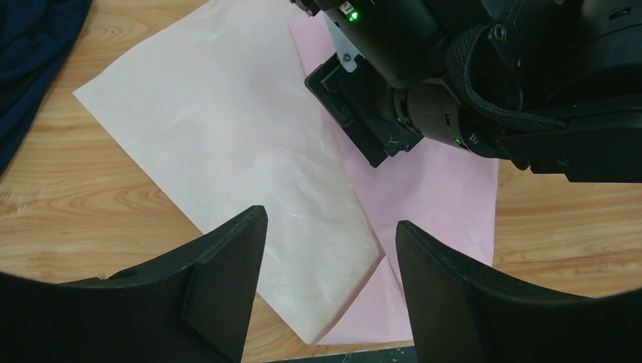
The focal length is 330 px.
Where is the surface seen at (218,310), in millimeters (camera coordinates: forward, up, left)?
(96, -37, 32)

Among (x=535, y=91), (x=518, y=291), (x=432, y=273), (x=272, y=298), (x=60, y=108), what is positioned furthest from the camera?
(x=60, y=108)

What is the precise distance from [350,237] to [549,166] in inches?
8.80

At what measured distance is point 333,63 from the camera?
9.71 inches

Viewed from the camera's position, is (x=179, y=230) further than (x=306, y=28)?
No

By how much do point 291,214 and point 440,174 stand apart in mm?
171

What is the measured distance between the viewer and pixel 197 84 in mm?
371

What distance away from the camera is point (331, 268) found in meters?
0.328

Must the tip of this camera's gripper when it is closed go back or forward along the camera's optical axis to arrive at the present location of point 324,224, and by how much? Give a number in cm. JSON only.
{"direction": "forward", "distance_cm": 19.1}

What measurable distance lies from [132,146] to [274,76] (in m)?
0.173

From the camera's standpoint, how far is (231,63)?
0.382m

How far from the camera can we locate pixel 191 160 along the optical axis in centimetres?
34.7

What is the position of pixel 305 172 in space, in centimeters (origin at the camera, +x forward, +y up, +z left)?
(35.4, 1.4, 2.3)

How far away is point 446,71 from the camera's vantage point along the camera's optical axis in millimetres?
145

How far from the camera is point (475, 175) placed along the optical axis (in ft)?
1.207

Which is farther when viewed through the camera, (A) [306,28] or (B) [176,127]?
(A) [306,28]

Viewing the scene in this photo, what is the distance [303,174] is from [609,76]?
0.276m

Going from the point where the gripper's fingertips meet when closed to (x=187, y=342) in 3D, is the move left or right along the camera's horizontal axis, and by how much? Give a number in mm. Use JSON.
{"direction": "left", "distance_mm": 32}

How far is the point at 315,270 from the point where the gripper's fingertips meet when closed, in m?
0.190

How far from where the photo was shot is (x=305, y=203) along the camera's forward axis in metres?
0.345

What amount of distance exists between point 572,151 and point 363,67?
157mm

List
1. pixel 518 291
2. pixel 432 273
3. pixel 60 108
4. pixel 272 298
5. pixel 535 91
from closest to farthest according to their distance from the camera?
pixel 518 291 → pixel 432 273 → pixel 535 91 → pixel 272 298 → pixel 60 108

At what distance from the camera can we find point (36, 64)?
0.338m

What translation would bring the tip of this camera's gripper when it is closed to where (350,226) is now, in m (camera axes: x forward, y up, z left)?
(0.192, -0.025, -0.026)

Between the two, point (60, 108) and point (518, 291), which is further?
point (60, 108)

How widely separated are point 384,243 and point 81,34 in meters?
0.421

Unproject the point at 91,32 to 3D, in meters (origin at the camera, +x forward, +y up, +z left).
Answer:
(0.378, 0.178, 0.275)
